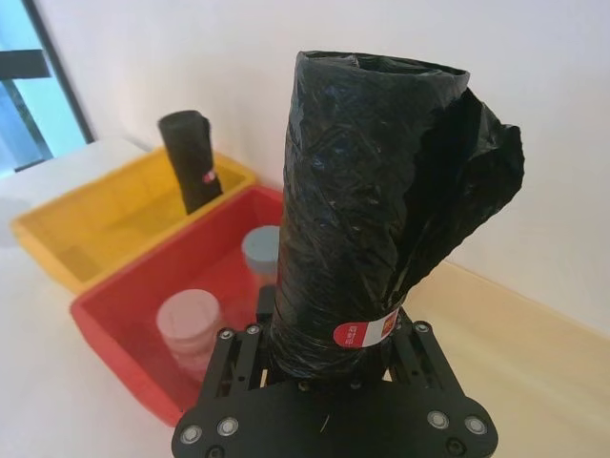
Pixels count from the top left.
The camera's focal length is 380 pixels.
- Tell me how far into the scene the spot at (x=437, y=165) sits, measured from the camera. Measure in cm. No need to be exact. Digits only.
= 8
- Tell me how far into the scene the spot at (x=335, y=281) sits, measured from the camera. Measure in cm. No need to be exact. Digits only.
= 9
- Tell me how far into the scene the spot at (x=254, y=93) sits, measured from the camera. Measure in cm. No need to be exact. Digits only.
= 42
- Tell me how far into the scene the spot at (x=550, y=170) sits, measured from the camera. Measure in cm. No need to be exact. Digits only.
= 26
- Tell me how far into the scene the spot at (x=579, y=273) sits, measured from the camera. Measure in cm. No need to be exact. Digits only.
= 28
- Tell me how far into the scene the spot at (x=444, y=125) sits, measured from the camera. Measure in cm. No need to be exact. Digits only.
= 7
